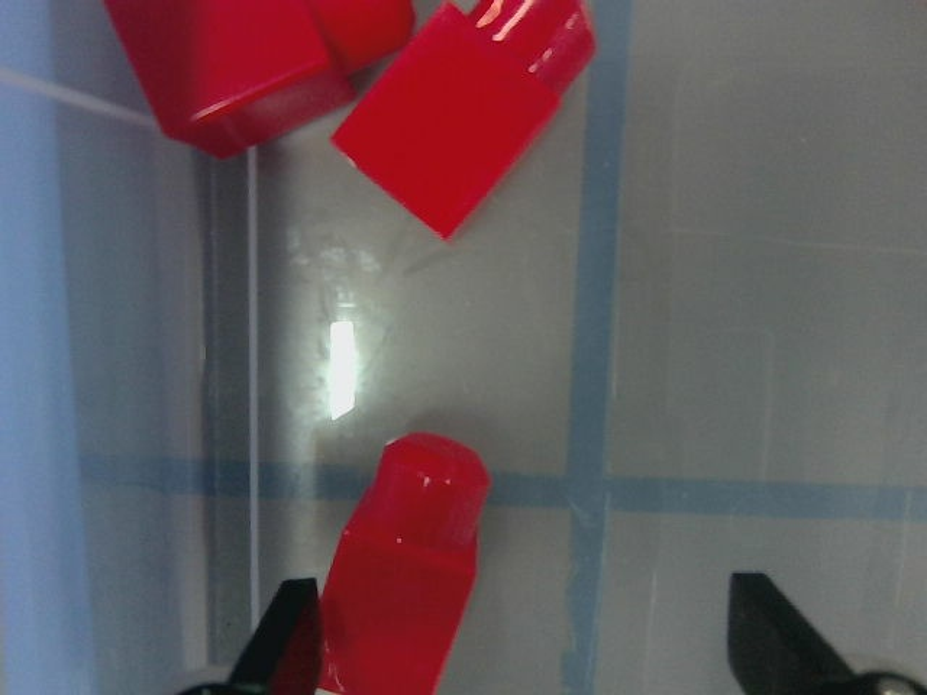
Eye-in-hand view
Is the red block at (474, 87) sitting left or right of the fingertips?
Left
